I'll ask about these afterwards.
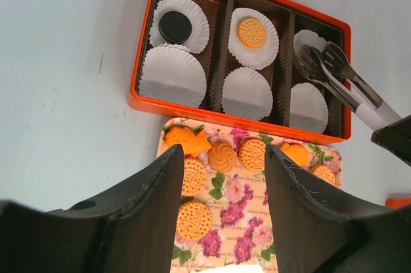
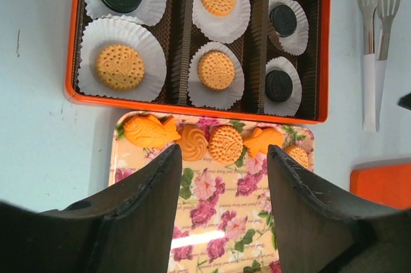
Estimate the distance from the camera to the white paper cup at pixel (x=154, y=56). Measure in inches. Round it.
Approx. 12 in

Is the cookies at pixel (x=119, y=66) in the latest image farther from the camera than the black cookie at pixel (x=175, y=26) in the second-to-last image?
No

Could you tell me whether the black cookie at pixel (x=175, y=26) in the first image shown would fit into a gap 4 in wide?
Yes

